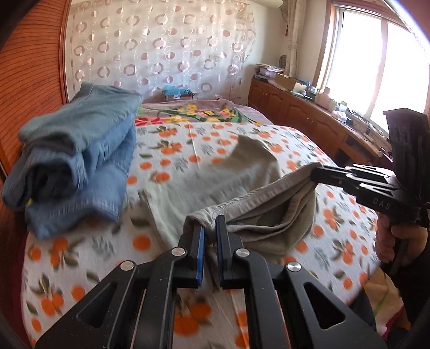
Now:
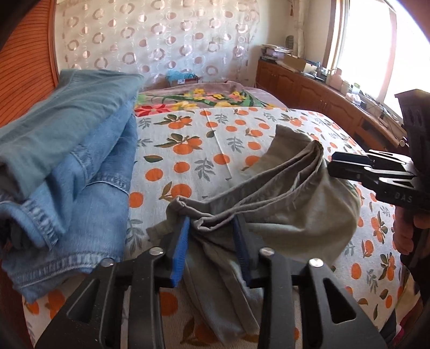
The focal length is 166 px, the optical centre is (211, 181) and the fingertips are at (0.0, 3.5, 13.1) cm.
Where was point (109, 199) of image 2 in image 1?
[115, 175]
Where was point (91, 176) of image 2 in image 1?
[106, 157]
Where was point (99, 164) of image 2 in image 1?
[111, 151]
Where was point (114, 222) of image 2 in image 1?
[117, 188]
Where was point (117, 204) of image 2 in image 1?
[120, 179]
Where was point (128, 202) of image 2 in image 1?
[127, 180]
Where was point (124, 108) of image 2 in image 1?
[129, 118]
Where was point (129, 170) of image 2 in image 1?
[129, 160]
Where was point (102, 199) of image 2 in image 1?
[111, 173]
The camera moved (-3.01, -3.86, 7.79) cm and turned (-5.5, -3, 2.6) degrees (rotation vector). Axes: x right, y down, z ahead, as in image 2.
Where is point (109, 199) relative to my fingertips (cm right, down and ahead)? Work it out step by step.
Same point in image 1: (115, 175)
Lens distortion: too large to triangulate
Estimated depth ≈ 12.3 cm
Right of the camera ≈ -8.7 cm
Down from the camera ≈ 1.6 cm
From the fingertips = (right, down, depth) - fingertips = (-8.7, 1.6, 12.3) - (0.0, 3.5, 13.1) = (-8.7, -1.9, -0.8) cm
Would the fingertips close on that exact spot? no
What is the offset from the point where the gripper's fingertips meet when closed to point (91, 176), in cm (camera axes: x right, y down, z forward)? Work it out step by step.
Same point in image 1: (106, 157)
Lens distortion: too large to triangulate
Estimated depth ≈ 11.1 cm
Right of the camera ≈ -9.9 cm
Down from the camera ≈ -0.4 cm
From the fingertips = (right, down, depth) - fingertips = (-9.9, -0.4, 11.1) - (0.0, 3.5, 13.1) = (-9.9, -3.9, -2.0) cm
Would the fingertips close on that exact spot? no
